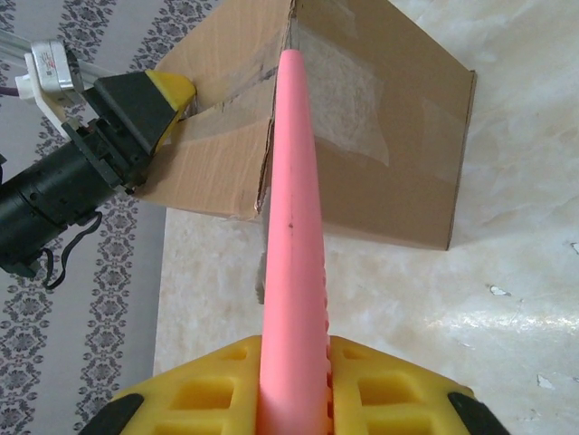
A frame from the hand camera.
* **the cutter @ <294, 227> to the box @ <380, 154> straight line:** 5.4 in
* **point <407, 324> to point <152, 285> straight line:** 25.0 in
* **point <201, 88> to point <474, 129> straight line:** 7.7 in
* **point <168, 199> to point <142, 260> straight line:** 22.7 in
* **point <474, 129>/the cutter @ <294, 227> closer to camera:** the cutter @ <294, 227>
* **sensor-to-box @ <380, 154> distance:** 8.0 in
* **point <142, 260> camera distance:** 30.3 in
